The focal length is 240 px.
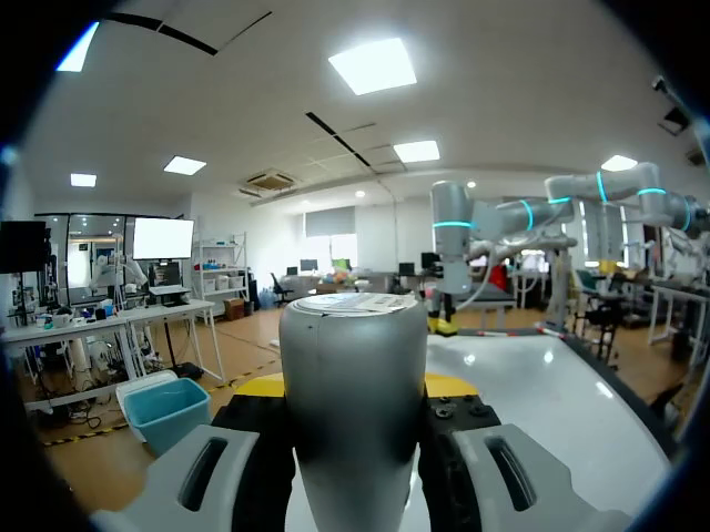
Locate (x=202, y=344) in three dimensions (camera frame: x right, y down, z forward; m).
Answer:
(-2.104, 0.932, 2.516)

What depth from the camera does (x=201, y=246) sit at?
3.489m

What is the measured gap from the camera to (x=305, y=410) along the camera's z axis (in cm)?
6.9

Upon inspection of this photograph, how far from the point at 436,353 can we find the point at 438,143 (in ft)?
10.236

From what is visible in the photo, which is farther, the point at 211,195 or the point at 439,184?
the point at 211,195

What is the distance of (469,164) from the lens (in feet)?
11.074

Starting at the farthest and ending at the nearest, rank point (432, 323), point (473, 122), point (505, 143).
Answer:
point (505, 143)
point (473, 122)
point (432, 323)

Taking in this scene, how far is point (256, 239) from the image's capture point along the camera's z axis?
16.643 ft

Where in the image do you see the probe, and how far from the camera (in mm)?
[353, 388], 65 mm

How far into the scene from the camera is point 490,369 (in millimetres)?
466

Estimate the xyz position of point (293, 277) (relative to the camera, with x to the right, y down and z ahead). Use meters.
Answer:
(-1.577, 0.081, 5.374)

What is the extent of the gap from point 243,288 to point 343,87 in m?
4.089

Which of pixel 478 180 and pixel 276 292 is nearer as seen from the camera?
pixel 478 180

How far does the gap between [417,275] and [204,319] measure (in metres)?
4.097

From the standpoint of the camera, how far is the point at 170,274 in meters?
1.616

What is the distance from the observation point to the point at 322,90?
66.32 inches

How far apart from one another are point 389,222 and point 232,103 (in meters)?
3.905

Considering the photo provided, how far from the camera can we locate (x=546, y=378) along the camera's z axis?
0.360 metres
